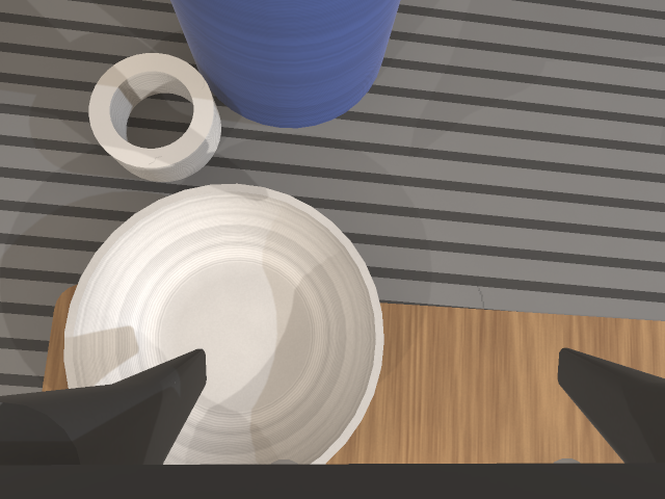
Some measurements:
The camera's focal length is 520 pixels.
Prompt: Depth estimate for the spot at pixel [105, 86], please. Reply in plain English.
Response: The spot at pixel [105, 86] sits about 20.3 cm away.

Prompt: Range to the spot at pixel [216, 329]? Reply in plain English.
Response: 20.6 cm from the camera.

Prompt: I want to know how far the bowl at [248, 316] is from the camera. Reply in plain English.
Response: 20.7 cm or so.

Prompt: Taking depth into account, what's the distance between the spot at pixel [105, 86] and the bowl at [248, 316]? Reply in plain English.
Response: That's roughly 10.6 cm.

